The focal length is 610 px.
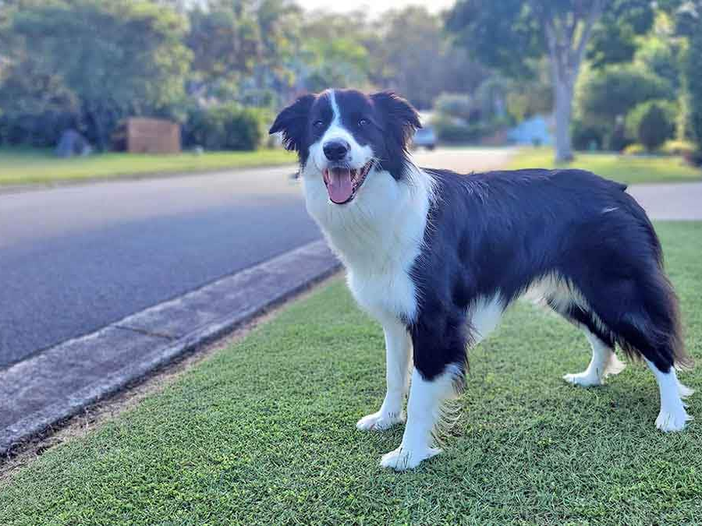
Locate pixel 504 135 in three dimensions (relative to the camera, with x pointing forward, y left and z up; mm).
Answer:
(57043, -14621, 12113)

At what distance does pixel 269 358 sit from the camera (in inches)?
155

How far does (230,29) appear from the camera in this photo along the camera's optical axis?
38.2 meters

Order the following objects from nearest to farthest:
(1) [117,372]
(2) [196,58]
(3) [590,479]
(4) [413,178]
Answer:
1. (3) [590,479]
2. (4) [413,178]
3. (1) [117,372]
4. (2) [196,58]

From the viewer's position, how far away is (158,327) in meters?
4.68

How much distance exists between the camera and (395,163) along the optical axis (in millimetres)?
2859

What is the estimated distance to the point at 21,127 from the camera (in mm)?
28273

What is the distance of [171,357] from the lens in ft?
13.4

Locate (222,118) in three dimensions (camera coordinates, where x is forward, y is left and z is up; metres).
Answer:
(33.24, 6.88, 7.78)

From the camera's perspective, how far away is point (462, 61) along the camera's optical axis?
7855 centimetres

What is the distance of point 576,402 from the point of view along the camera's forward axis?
123 inches

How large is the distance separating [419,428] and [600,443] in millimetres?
823

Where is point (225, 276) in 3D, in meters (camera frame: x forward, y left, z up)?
(6.31, 1.28, -0.14)

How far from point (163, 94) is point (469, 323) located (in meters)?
30.6

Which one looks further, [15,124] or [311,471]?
[15,124]

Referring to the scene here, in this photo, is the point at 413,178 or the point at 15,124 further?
the point at 15,124

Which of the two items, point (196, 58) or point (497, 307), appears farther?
point (196, 58)

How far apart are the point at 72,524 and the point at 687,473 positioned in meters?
2.43

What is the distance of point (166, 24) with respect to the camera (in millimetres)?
28855

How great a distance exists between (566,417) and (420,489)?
948mm

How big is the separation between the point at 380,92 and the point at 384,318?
1.14 meters

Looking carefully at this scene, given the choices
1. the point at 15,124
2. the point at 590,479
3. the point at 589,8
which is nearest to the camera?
the point at 590,479

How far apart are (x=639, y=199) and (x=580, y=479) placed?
9.27 meters
